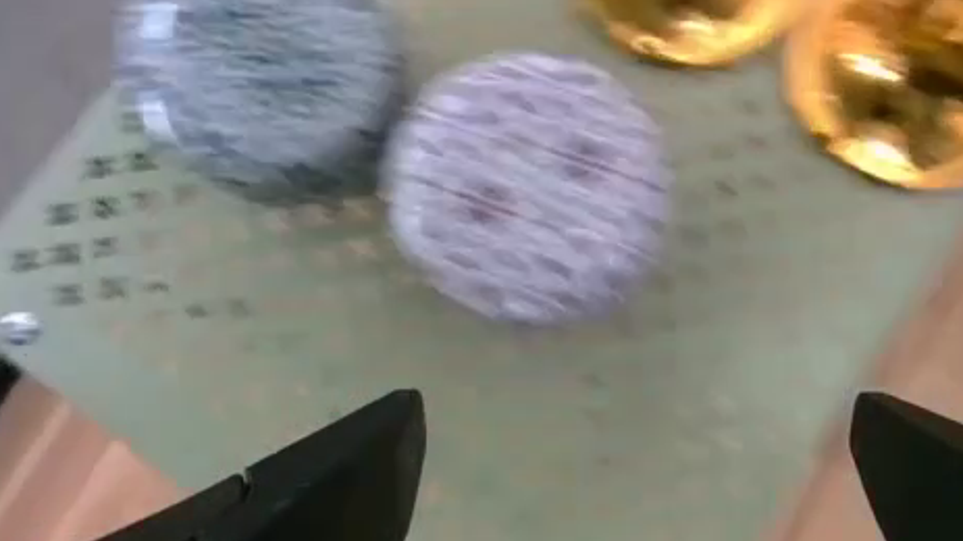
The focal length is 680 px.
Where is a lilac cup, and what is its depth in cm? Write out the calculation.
Position in the image: (525, 184)
Endpoints: (511, 320), (539, 55)
Size in pixels = sqrt((539 - 511)^2 + (320 - 55)^2) = 266 px
Real size: about 5.9 cm
Distance from the camera = focal length * real size / size in pixels = 680 * 5.9 / 266 = 15.1 cm
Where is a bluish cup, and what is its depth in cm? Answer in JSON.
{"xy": [252, 75], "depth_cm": 14.4}
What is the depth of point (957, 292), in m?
0.321
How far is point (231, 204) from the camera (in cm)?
18.1
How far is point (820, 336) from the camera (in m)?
0.182
